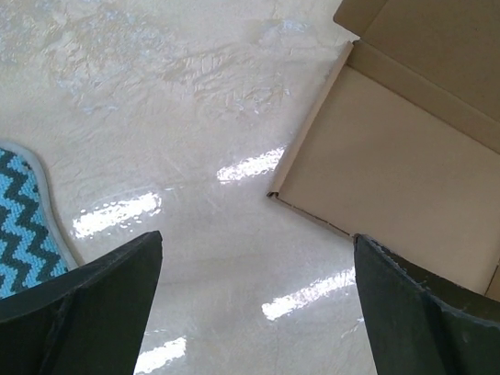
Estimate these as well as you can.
Q1. If the goal is to get the lid located at (475, 24) farther from the photo's vertical midline, should I tap its left or right side?
A1. Left

Q2. Suppose a fan blew on the plain brown cardboard paper box located at (426, 150) from the side that faces the centre of the picture. Which way would it get pushed, right or left?
A2. Right

